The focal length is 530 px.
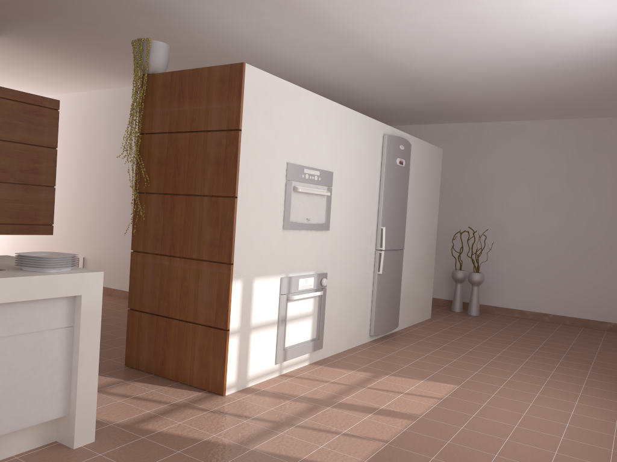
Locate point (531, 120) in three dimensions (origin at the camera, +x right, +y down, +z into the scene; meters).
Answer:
(2.80, -1.39, 6.73)

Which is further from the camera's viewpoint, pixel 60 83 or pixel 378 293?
pixel 60 83

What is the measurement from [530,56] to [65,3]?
138 inches

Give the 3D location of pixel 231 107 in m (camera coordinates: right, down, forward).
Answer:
(-0.46, -0.74, 3.20)

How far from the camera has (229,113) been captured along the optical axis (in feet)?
10.5

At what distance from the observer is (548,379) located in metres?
4.02

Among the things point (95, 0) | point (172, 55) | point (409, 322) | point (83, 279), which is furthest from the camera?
point (409, 322)

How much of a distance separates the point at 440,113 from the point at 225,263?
4.40 m

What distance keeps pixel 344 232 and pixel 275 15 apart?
1731 mm

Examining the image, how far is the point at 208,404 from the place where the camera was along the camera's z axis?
3.06 meters

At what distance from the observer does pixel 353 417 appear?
301 cm

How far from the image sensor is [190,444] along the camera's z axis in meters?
2.53

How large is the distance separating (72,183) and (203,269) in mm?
4336

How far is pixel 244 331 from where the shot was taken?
3.34m

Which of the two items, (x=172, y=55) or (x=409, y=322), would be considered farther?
(x=409, y=322)

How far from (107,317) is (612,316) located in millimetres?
5603

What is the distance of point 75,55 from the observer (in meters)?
5.06

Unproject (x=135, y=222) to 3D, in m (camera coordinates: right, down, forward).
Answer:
(-1.18, -0.06, 3.64)

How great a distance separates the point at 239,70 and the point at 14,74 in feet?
13.7

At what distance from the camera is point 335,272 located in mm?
4283

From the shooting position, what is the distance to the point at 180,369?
11.2 ft

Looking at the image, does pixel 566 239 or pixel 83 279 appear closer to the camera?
pixel 83 279

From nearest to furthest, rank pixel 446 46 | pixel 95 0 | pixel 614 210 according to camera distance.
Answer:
1. pixel 95 0
2. pixel 446 46
3. pixel 614 210
